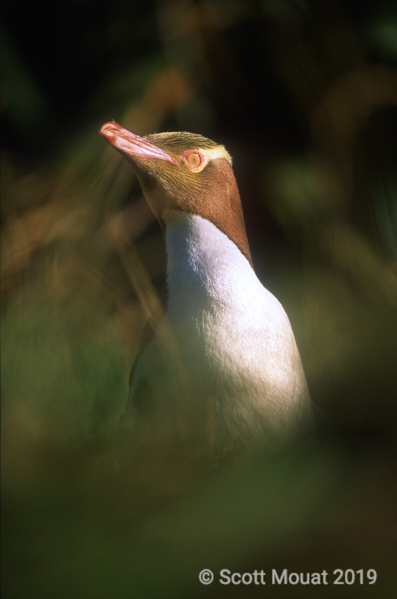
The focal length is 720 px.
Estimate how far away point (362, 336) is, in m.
0.560
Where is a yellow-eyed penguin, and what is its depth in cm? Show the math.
Location: (209, 311)
Edges: (174, 134), (236, 446)
Apparent size = sqrt((236 - 174)**2 + (446 - 134)**2) = 318 px
True size ~ 31.0 cm
Depth = focal length * true size / apparent size = 720 * 31.0 / 318 = 70.2 cm
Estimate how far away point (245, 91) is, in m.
0.668
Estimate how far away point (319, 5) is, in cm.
58.5
